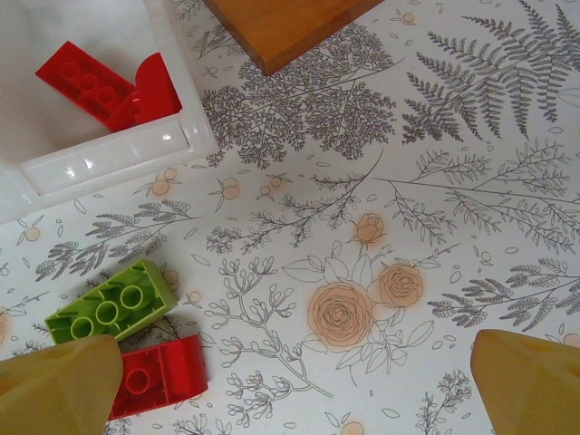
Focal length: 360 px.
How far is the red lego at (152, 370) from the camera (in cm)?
18.9
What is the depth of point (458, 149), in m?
0.235
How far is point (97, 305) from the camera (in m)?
0.207
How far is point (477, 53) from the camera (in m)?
0.250
